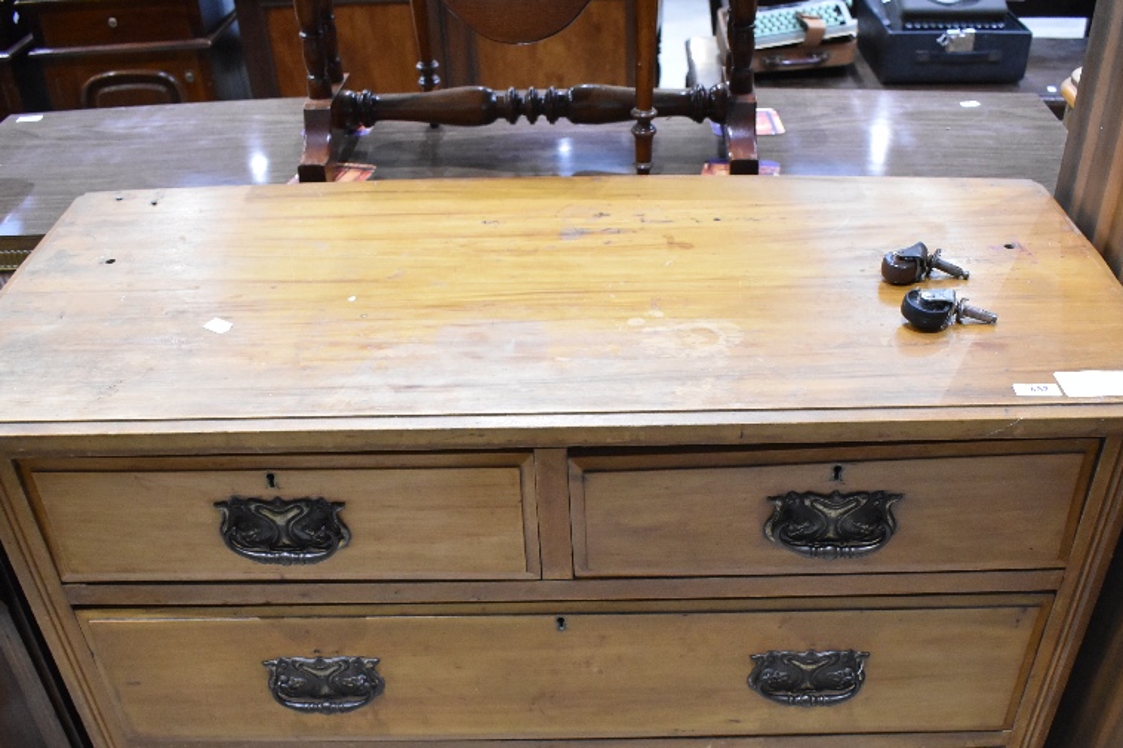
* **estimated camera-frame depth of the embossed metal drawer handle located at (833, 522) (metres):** 1.49
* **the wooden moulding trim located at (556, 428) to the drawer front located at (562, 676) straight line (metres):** 0.33
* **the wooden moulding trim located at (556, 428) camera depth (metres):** 1.40
